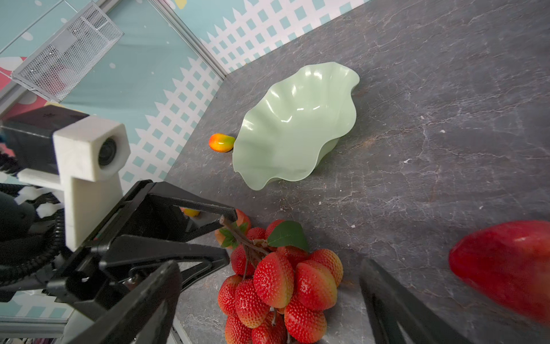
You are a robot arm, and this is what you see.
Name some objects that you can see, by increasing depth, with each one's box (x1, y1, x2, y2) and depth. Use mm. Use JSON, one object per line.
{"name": "light green bowl", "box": [233, 62, 359, 190], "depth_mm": 372}
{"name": "small orange yellow fruit", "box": [209, 133, 235, 153], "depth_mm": 476}
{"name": "white metal mesh basket", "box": [11, 1, 123, 102], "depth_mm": 500}

